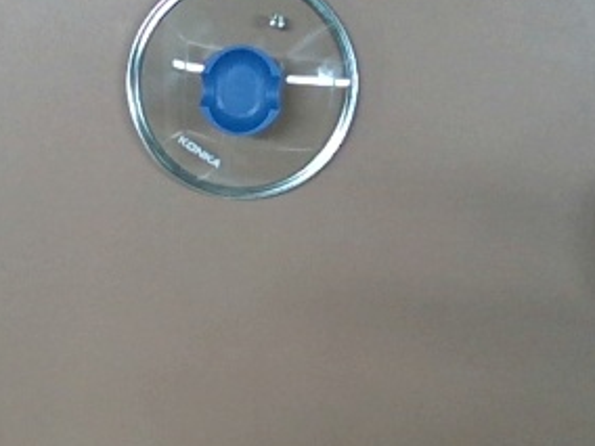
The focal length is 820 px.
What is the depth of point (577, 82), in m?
0.610
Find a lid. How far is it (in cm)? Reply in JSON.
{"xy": [244, 65], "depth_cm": 56.0}
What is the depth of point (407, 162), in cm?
62.5
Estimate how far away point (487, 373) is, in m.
0.659
